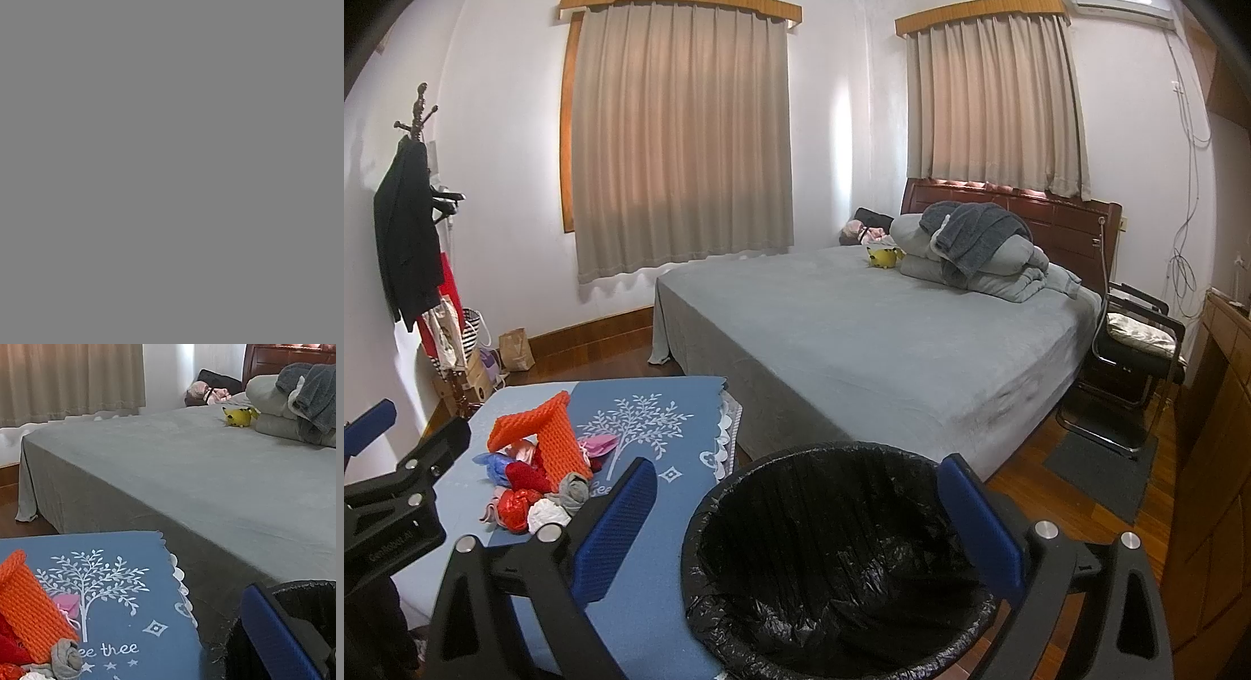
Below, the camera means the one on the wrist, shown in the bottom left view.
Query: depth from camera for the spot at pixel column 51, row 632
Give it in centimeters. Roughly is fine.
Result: Around 35 cm
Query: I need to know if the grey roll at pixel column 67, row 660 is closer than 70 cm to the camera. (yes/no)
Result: Yes
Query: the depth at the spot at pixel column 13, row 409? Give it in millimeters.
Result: Around 1987 mm
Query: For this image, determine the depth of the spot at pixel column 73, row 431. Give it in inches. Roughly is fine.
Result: Around 67 in
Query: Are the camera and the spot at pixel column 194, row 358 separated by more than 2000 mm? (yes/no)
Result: Yes
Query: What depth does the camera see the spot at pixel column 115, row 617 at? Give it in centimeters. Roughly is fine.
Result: Around 45 cm
